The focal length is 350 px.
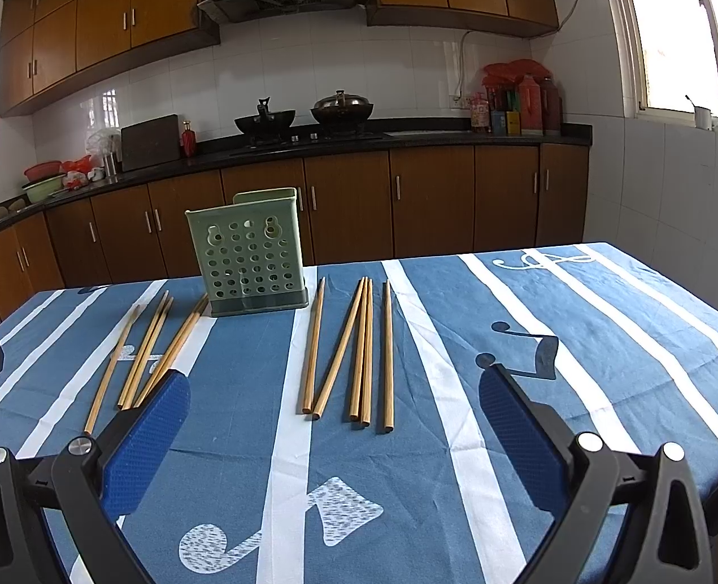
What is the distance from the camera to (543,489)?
6.8 cm

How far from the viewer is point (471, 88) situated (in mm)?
1865

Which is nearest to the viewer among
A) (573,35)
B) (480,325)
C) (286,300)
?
(480,325)

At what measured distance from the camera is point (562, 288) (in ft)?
1.485

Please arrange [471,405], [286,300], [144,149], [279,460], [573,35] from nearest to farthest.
[279,460], [471,405], [286,300], [573,35], [144,149]

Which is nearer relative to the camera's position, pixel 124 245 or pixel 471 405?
pixel 471 405

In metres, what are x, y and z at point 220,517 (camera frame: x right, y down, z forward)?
(-0.091, 0.156, 0.188)

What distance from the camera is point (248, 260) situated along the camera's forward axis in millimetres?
408

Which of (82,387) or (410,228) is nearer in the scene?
(82,387)

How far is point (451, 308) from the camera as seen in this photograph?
1.409ft

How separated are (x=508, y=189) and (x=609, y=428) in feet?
5.252

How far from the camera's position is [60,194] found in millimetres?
1486

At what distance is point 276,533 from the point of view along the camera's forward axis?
7.13 inches

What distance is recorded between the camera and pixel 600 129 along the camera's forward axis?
1.400m

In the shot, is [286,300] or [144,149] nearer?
[286,300]

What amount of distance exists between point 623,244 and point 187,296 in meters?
1.903

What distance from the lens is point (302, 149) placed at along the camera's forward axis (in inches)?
55.88

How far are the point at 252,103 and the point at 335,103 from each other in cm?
61.2

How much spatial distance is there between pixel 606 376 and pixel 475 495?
0.629ft

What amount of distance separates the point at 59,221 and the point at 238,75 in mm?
1363

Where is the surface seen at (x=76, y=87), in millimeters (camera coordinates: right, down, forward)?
(-1859, -1330, 1431)

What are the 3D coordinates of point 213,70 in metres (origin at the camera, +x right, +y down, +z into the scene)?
(-0.859, -1.327, 1.657)

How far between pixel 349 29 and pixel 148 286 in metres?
1.937
